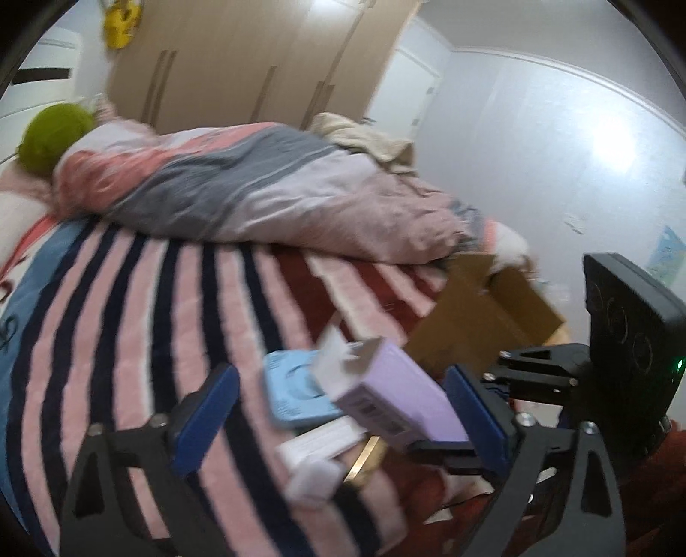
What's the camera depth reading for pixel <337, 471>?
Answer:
About 19.3cm.
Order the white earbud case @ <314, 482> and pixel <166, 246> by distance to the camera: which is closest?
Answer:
The white earbud case @ <314, 482>.
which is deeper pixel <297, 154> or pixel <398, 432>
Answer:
Pixel <297, 154>.
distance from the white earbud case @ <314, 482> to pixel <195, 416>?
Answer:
About 16.4cm.
